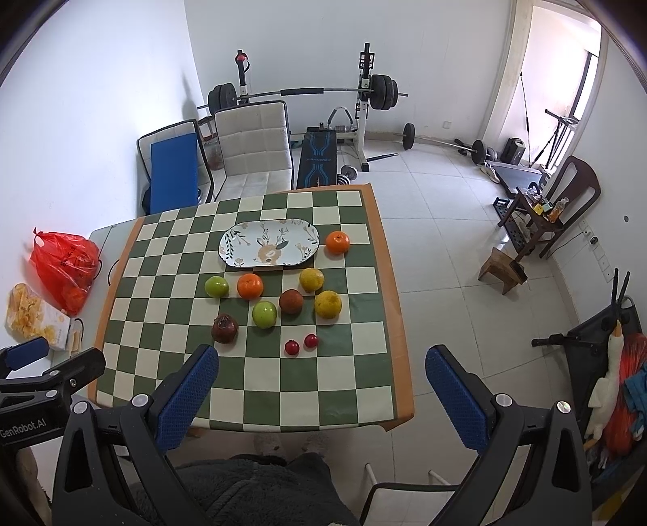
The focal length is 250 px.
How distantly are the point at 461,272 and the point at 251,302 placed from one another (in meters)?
1.39

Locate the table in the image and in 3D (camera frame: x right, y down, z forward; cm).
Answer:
[388,300], at (16.1, 6.1, 57.9)

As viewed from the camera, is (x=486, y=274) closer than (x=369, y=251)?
No

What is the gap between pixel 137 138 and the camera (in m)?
1.00

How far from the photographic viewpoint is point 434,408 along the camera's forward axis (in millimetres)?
1020

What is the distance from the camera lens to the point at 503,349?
3.818 feet

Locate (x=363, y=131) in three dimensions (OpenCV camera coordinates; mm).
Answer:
(378, -1278, 1947)

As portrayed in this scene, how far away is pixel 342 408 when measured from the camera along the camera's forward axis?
0.45m

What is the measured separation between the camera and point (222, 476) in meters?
0.25

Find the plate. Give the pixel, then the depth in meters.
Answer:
(269,245), 0.658 meters

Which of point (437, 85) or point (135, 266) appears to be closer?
point (135, 266)

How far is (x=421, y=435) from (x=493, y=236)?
5.068 feet

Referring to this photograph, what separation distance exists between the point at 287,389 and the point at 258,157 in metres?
1.21

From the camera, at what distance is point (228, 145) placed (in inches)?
46.16

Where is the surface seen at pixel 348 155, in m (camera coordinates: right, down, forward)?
(0.255, -1.105, 2.138)

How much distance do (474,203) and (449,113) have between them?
1.08 metres

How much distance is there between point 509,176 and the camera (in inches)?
77.87

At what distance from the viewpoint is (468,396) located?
7.4 centimetres

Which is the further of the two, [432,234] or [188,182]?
[432,234]
